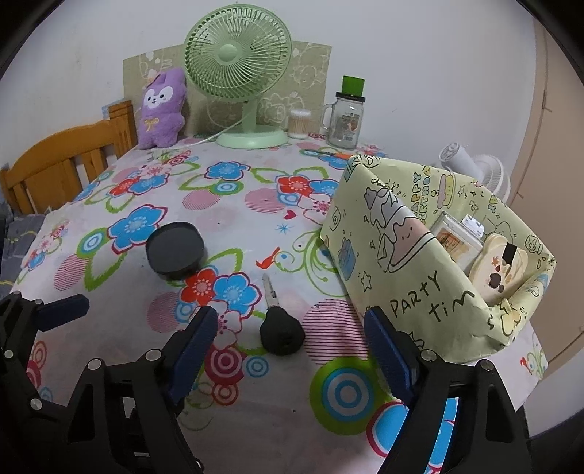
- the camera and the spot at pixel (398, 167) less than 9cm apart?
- No
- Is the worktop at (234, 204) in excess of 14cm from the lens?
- Yes
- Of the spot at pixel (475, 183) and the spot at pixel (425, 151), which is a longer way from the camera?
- The spot at pixel (425, 151)
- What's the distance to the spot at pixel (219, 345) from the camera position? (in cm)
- 14.1cm
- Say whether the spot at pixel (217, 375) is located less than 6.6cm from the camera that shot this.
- No
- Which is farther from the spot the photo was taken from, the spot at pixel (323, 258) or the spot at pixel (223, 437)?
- The spot at pixel (323, 258)
